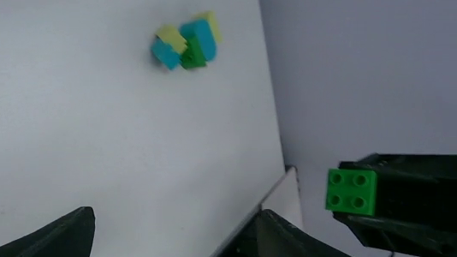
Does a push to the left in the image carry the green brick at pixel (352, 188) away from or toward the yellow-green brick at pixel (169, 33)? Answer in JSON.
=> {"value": "toward"}
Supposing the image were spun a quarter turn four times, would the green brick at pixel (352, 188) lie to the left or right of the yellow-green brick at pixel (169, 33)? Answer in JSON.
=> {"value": "right"}
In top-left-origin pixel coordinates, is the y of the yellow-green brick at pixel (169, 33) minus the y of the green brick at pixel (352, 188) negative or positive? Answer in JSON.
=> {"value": "negative"}
